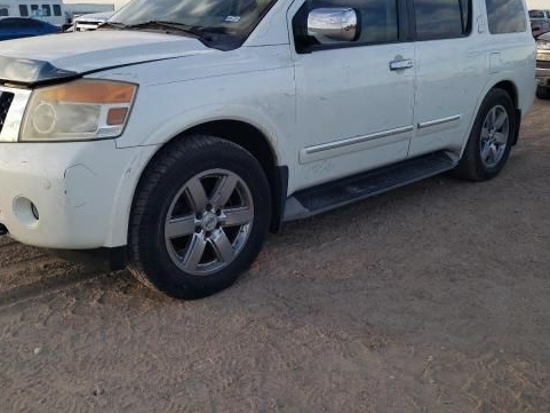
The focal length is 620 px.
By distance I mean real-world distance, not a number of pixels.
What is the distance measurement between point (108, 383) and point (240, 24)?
2109 millimetres

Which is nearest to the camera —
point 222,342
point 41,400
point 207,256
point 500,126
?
point 41,400

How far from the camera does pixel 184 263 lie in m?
3.28

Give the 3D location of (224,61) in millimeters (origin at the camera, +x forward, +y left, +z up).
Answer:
(3292, 267, 772)

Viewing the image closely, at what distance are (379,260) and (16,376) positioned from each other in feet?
7.33

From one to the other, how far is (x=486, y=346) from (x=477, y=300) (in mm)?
501

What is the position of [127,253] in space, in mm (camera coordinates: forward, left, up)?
(3098, 734, -233)

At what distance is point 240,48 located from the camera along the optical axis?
3411 mm

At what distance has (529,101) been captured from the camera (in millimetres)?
6180

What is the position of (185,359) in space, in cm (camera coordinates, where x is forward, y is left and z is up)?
(284, 41, -70)

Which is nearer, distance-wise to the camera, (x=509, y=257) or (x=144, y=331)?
(x=144, y=331)

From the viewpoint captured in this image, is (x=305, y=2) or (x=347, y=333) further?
(x=305, y=2)

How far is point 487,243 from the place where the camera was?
431cm

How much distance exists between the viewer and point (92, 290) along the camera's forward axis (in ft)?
11.3

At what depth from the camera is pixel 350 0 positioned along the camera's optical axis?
4048 mm

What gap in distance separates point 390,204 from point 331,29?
2018 mm

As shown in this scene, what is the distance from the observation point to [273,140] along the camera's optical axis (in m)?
3.57

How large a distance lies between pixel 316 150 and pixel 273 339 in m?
1.32

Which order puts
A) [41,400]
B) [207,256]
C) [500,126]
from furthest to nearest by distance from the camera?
1. [500,126]
2. [207,256]
3. [41,400]

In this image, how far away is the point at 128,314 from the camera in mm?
3218

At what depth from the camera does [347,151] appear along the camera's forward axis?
4.10 m

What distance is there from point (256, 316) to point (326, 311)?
14.5 inches
